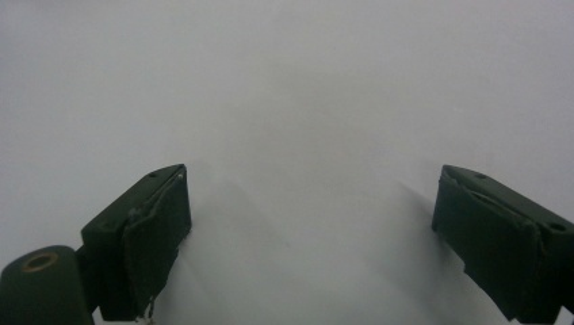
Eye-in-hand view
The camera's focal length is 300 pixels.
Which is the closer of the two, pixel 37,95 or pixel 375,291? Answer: pixel 375,291
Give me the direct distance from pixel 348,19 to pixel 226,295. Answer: roughly 14.1 cm
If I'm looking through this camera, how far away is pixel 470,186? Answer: roughly 7.4 cm
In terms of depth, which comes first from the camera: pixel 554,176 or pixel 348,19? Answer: pixel 554,176
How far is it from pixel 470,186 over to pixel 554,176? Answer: roughly 6.6 cm
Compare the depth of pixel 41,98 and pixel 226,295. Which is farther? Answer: pixel 41,98
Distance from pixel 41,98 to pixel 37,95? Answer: roughly 0.3 cm
